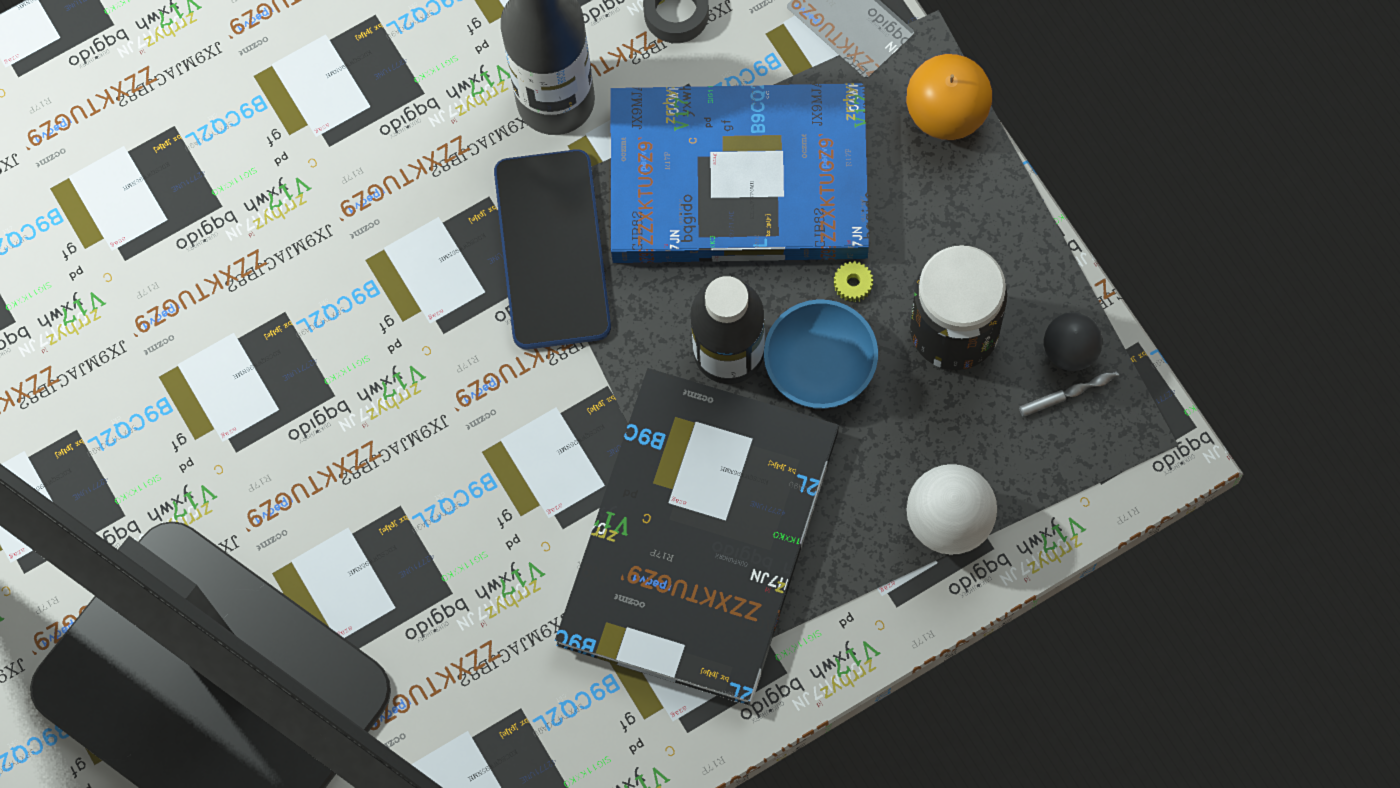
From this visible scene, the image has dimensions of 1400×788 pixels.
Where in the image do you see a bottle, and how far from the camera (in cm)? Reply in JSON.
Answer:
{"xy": [728, 330], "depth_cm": 211.9}

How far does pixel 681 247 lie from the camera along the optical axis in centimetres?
221.6

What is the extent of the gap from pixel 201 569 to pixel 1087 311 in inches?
26.52

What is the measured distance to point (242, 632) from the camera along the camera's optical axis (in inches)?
84.79

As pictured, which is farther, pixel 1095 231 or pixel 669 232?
pixel 1095 231

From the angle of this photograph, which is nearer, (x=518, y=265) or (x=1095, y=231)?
(x=518, y=265)

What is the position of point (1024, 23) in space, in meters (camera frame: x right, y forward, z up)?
(0.344, 3.192, 0.393)

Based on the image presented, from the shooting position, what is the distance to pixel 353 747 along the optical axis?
1.697 m

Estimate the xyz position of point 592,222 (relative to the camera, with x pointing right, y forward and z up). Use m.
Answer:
(-0.080, 2.242, 0.128)

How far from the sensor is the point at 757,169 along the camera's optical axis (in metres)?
2.233

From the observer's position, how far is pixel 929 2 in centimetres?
320.2

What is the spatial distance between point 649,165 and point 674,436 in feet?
0.685

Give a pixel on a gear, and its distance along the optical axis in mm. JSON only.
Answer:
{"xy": [851, 290], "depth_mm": 2221}

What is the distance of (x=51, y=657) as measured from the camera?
215.1 centimetres

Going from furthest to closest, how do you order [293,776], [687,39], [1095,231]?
[1095,231], [687,39], [293,776]

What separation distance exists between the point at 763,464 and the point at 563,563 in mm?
161

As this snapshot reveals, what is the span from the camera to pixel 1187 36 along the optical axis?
3183mm

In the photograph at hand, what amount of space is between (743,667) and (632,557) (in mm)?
113

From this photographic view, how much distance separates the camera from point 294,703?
5.582ft
